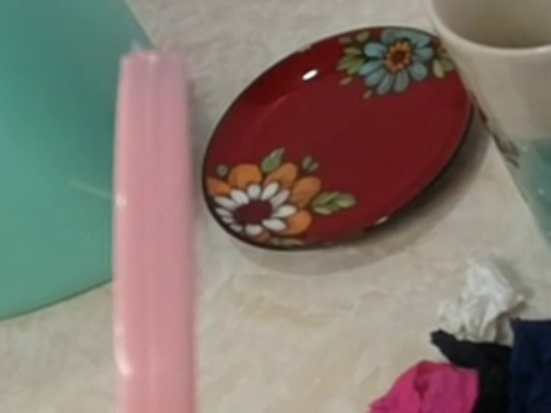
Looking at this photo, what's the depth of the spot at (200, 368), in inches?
18.4 in
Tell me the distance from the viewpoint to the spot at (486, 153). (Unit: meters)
0.475 m
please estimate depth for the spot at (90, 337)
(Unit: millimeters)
518 mm
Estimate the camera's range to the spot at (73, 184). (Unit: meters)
0.475 m
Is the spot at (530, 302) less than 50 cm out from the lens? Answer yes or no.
Yes
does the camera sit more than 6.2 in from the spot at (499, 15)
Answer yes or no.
Yes
